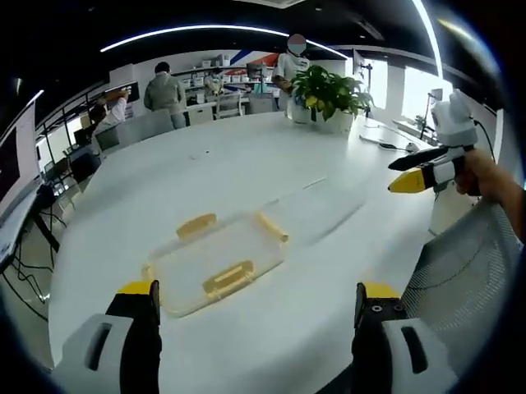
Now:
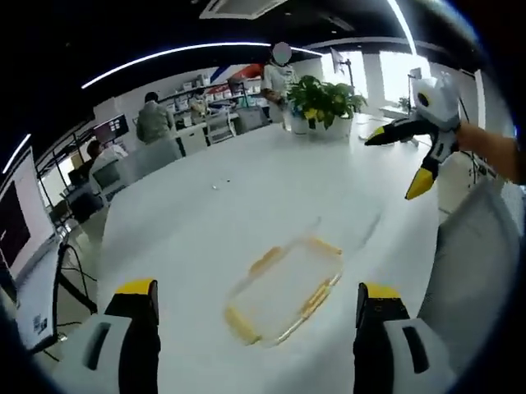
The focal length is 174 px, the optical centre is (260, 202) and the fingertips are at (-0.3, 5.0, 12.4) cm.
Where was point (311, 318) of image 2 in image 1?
[223, 302]
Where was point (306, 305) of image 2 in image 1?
[211, 283]
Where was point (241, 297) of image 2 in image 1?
[163, 260]
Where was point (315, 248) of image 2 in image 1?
[258, 227]
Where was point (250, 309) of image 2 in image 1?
[166, 274]
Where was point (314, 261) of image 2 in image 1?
[251, 240]
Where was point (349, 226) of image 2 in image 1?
[312, 216]
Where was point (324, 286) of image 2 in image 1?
[241, 267]
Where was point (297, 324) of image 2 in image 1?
[205, 303]
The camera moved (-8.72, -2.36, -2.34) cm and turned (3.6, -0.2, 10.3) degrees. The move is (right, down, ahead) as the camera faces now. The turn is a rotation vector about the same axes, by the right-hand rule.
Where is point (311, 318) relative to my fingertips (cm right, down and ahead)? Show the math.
In image 1: (223, 302)
Lens distortion: too large to triangulate
Estimated depth ~ 18.8 cm
Right of the camera ~ 6.7 cm
Down from the camera ~ 15.5 cm
Offset = (right, down, depth) - fingertips = (6.7, 15.5, 18.8) - (-0.3, 5.0, 12.4) = (7.0, 10.5, 6.4) cm
Between the fingers? no
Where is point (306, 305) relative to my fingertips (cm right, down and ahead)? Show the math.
In image 1: (211, 283)
Lens distortion: too large to triangulate
Estimated depth ~ 18.5 cm
Right of the camera ~ 5.8 cm
Down from the camera ~ 12.9 cm
Offset = (right, down, depth) - fingertips = (5.8, 12.9, 18.5) - (-0.3, 5.0, 12.4) = (6.1, 7.9, 6.1) cm
Between the fingers? no
